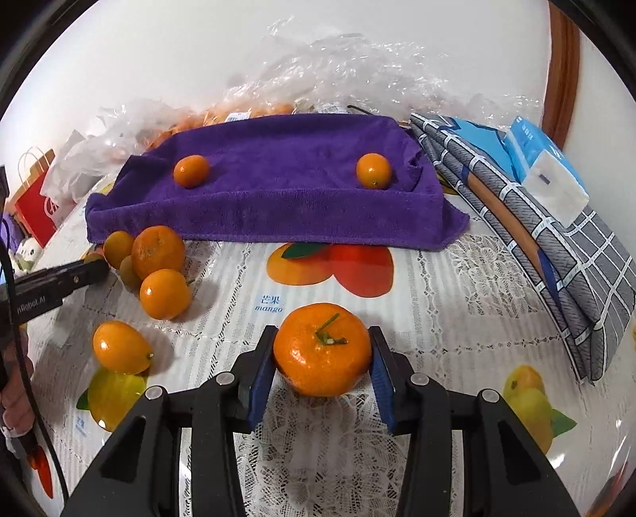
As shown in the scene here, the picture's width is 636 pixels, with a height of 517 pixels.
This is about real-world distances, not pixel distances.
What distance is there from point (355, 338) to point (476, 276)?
4.37 inches

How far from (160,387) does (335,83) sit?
443 mm

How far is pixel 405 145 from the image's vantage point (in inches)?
8.17

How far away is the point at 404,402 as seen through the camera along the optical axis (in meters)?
0.068

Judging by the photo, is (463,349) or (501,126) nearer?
(463,349)

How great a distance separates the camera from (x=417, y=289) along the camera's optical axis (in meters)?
0.146

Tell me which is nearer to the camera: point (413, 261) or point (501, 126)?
point (413, 261)

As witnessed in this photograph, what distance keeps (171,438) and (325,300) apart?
0.109 metres

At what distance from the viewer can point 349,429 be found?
0.096 metres

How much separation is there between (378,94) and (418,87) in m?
0.076

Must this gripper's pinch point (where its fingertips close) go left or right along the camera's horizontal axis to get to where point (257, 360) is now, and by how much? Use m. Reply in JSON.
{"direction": "left", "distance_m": 0.026}

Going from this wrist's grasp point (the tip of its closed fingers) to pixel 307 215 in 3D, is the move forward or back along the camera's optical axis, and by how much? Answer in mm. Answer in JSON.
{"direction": "forward", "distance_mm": 29}

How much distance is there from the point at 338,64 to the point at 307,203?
1.147 ft

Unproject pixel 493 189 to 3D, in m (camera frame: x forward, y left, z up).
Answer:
(0.161, -0.143, 0.069)

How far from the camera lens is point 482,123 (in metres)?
0.307

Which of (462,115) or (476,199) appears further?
(462,115)

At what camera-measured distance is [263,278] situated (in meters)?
0.155

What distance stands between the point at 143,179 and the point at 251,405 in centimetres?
30.5

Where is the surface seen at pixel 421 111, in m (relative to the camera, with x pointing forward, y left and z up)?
(0.309, -0.158, 0.256)

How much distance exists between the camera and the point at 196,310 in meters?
0.139

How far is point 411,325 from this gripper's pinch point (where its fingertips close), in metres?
0.049

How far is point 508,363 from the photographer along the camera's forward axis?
108 mm

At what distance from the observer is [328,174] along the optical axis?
22.3 centimetres

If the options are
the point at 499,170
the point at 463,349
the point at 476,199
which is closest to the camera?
the point at 463,349

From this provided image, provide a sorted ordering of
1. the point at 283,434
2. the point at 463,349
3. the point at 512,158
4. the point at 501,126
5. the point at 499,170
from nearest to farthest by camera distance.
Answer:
the point at 283,434, the point at 463,349, the point at 499,170, the point at 512,158, the point at 501,126

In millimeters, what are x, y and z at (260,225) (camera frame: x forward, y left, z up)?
(164, 44, 31)

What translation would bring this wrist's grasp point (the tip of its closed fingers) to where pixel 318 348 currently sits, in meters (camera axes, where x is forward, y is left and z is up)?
(-0.037, 0.003, 0.006)
